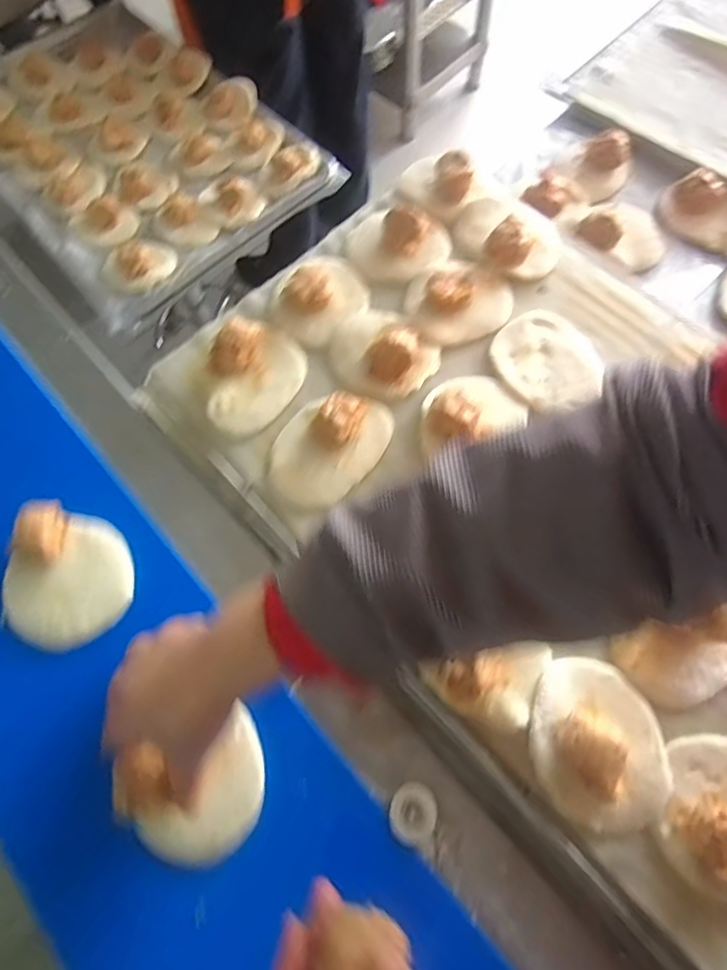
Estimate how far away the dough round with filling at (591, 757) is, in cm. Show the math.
Endpoints: (600, 660), (600, 835)
True size: about 11.2 cm
Apparent size = 835 - 660 = 175 px
Focal length: about 550 px
Distance = focal length * true size / apparent size = 550 * 11.2 / 175 = 35.2 cm
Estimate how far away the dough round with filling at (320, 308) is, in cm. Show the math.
Endpoints: (283, 330), (349, 267)
True size: about 8.4 cm
Apparent size = sqrt((349 - 283)^2 + (330 - 267)^2) = 91 px
Distance = focal length * true size / apparent size = 550 * 8.4 / 91 = 50.8 cm
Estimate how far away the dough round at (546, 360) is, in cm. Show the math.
Endpoints: (507, 323), (586, 402)
True size: about 9.8 cm
Apparent size = sqrt((586 - 507)^2 + (402 - 323)^2) = 112 px
Distance = focal length * true size / apparent size = 550 * 9.8 / 112 = 48.1 cm
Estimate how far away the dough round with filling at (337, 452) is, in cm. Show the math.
Endpoints: (279, 502), (379, 403)
True size: about 11.5 cm
Apparent size = sqrt((379 - 279)^2 + (502 - 403)^2) = 141 px
Distance = focal length * true size / apparent size = 550 * 11.5 / 141 = 44.9 cm
